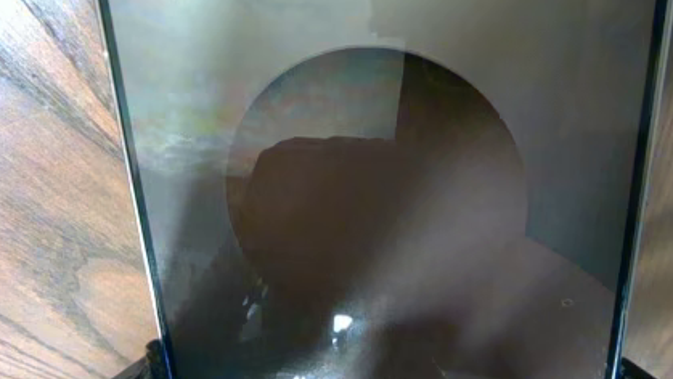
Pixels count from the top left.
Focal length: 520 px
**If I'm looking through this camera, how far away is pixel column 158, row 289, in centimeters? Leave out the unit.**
9.1

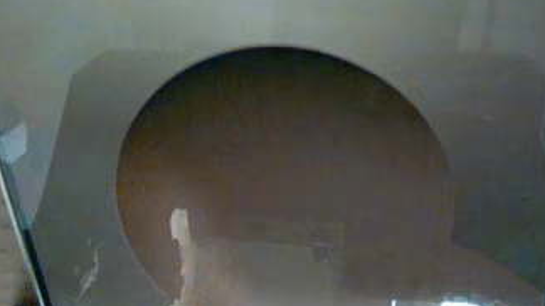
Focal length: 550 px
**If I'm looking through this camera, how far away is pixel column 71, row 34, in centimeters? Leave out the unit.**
7.6

